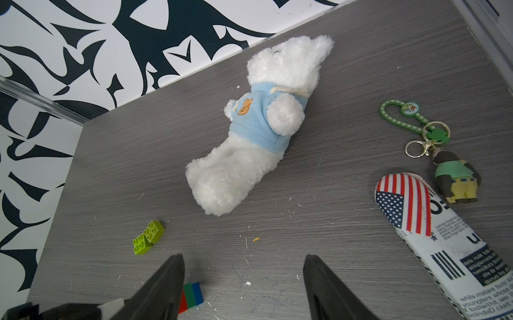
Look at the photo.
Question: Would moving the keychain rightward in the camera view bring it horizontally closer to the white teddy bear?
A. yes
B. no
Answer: B

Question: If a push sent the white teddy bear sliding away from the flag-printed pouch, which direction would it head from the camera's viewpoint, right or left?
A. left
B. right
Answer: A

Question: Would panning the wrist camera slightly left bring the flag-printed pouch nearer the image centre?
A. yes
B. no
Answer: B

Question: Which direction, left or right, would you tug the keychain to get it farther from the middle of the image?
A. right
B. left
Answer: A

